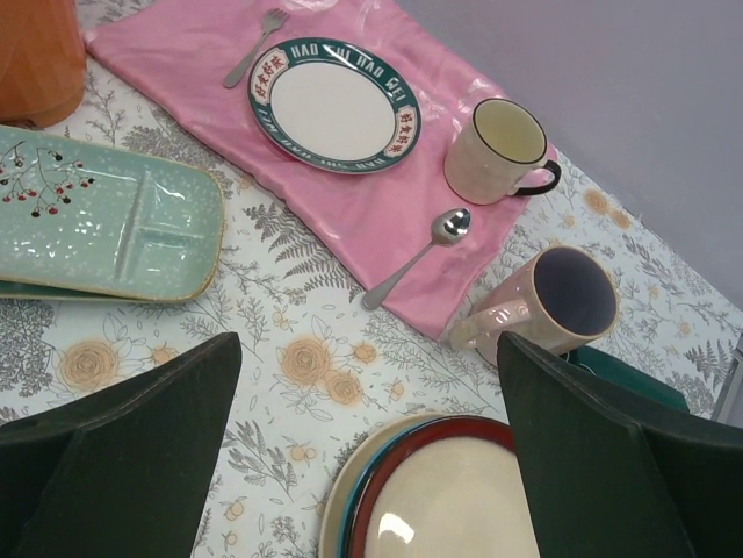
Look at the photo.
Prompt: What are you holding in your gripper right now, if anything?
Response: I don't appear to be holding anything, as my gripper's jaws are open with nothing gripped between them.

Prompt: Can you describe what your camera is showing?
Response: I see a table with a floral covering and a pink cloth, set with plates, two mugs, a fork, a spoon and a pale green divided dish, with my dark gripper jaws in the foreground.

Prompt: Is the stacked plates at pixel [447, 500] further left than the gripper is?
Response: no

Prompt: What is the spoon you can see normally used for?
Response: It is normally used for scooping, stirring or eating food.

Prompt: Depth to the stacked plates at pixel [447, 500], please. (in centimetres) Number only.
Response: 35.3

